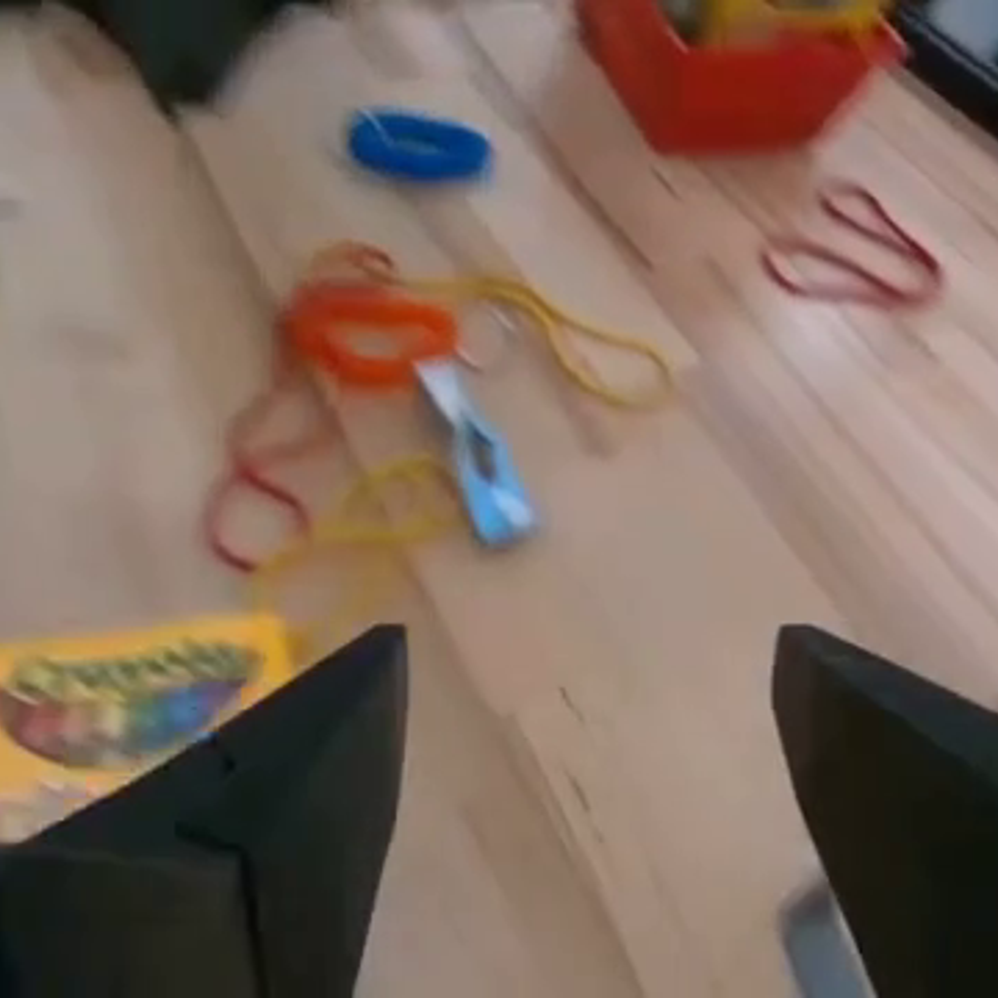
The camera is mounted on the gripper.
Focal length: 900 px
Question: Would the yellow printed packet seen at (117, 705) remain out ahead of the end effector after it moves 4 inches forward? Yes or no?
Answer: No.

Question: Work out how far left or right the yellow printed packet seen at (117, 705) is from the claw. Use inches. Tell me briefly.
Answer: Just about 4.0 inches left.

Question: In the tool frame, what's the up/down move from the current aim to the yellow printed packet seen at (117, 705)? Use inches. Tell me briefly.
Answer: 2.2 inches down relative to the gripper axis.

